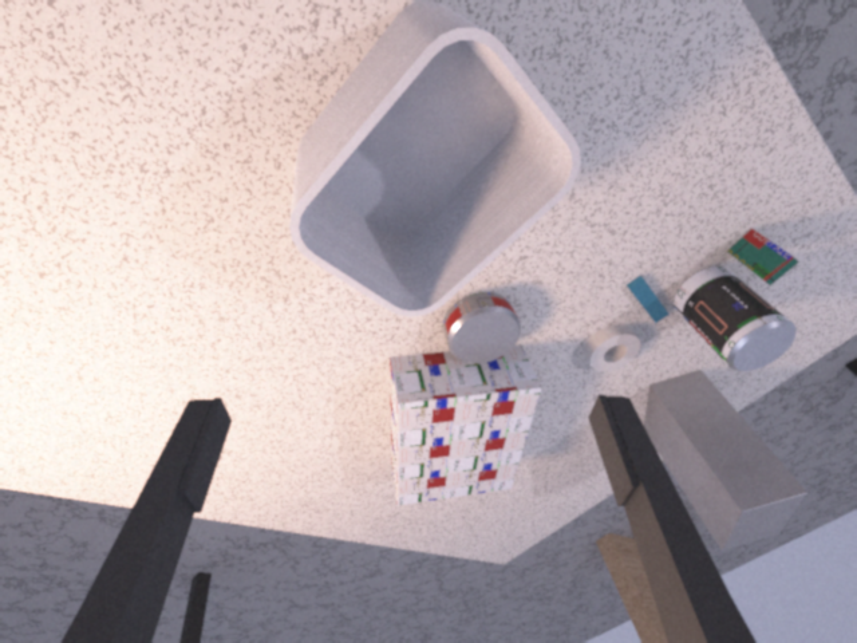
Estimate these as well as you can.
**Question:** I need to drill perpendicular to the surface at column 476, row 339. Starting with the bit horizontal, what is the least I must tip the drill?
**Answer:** 90°

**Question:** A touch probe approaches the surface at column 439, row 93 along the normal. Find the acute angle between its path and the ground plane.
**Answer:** 90°

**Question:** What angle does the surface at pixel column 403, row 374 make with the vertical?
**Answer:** 0°

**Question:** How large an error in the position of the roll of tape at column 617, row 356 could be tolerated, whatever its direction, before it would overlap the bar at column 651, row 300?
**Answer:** 2.8 cm

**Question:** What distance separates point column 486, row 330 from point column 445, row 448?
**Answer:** 16.6 cm

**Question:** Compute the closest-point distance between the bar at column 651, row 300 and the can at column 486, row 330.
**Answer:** 14.0 cm

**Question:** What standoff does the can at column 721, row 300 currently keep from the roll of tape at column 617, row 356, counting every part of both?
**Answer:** 5.7 cm

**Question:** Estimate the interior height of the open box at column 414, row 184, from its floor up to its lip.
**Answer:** 11.7 cm

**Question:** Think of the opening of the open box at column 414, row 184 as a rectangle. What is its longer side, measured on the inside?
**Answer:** 16.1 cm

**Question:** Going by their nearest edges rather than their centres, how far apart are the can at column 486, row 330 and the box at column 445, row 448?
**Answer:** 0.5 cm

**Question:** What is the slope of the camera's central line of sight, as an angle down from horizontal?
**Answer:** 48°

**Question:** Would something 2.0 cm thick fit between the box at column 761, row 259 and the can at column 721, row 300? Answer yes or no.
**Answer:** no

